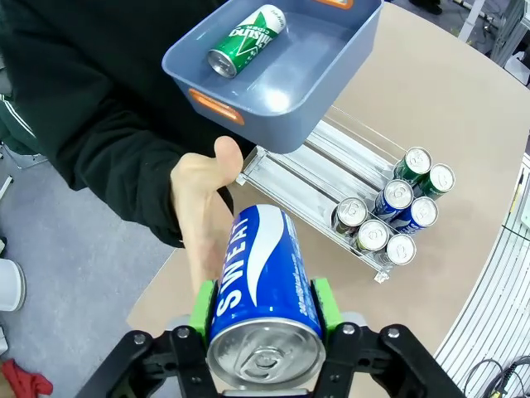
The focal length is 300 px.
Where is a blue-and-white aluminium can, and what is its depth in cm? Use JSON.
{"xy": [266, 332], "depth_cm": 10.5}
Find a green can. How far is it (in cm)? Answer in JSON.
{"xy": [251, 36], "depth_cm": 38.0}
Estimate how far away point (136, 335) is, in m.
0.098
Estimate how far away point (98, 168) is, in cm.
37.7
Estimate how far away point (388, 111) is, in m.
0.659
